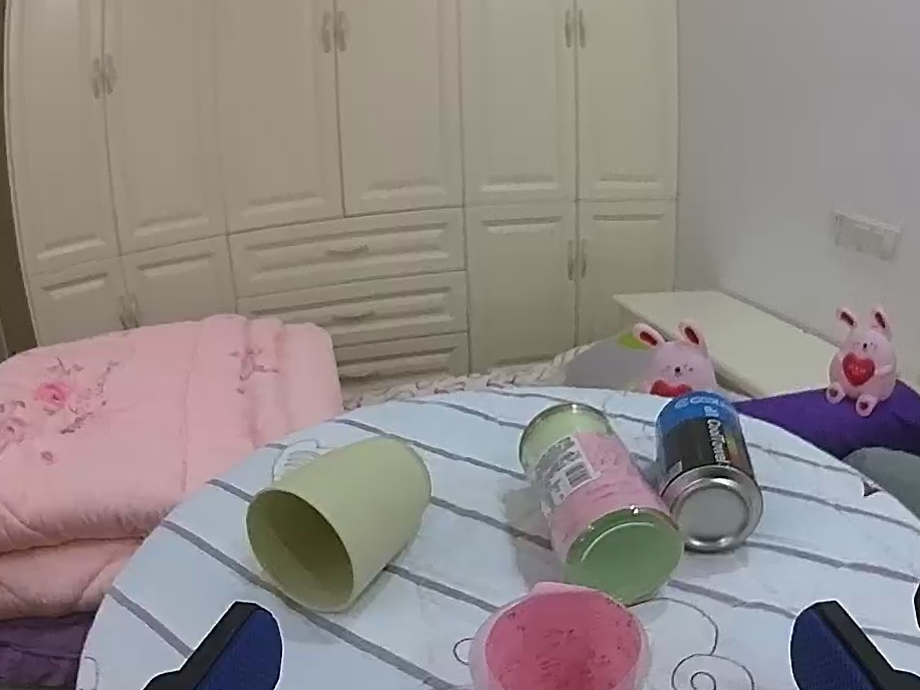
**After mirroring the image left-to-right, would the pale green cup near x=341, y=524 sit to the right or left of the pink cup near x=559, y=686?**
right

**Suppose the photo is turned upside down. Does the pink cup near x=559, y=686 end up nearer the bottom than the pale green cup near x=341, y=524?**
no

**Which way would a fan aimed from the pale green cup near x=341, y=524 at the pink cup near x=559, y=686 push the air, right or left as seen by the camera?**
right

